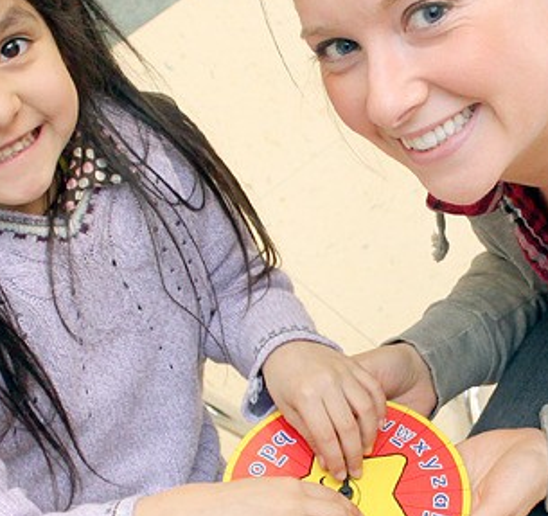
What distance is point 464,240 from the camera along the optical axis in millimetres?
2178

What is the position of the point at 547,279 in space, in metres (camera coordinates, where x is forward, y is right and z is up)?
(1.40, 0.27, -0.02)

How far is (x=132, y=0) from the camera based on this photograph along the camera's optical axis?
99.0 inches

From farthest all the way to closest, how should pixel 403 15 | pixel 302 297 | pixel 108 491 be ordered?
pixel 302 297, pixel 108 491, pixel 403 15

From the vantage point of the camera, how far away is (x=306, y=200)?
2243 millimetres

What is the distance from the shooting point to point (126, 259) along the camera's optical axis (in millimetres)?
1324

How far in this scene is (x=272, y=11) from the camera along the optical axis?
2.45m

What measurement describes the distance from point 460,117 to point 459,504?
0.31 meters

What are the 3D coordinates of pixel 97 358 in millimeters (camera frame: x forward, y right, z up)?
(1309, -163, -94)

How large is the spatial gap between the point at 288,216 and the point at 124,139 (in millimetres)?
905

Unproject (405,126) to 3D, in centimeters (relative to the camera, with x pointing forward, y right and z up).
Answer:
(108, 10, 10)

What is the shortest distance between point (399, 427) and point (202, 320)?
279mm

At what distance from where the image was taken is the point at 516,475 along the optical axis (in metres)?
1.21

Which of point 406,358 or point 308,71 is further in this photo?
point 308,71

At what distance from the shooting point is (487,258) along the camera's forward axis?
1.53 m

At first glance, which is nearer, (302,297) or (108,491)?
(108,491)

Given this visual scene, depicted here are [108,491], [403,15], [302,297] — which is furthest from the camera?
[302,297]

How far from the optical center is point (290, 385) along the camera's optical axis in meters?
1.28

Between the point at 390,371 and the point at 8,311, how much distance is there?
380mm

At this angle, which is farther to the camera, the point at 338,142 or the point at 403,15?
the point at 338,142

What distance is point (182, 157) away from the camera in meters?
1.37

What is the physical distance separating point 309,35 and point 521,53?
16 cm

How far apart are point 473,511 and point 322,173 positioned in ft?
3.82
